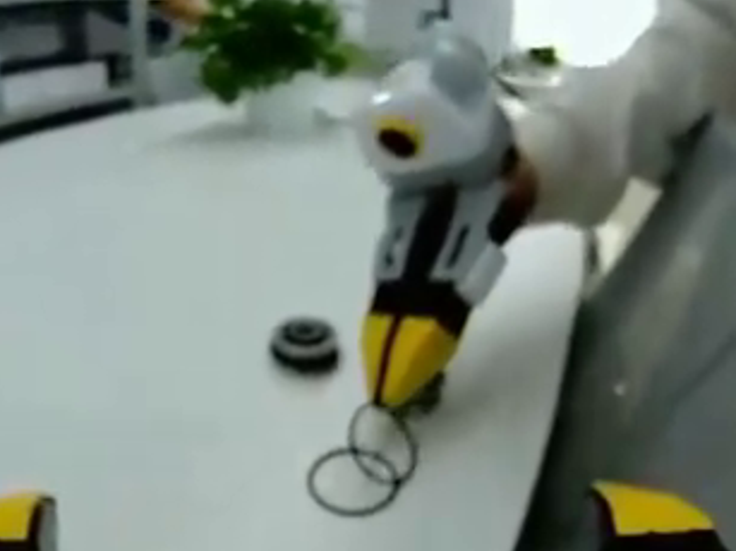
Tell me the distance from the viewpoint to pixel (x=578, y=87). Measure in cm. 31.8 cm
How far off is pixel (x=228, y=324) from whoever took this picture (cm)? 35.4 cm
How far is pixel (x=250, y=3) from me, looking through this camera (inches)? 34.5 in
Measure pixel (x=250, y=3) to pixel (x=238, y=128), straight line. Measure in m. 0.268 m
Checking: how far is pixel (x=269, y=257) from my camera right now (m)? 0.458 m
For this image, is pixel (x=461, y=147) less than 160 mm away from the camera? No
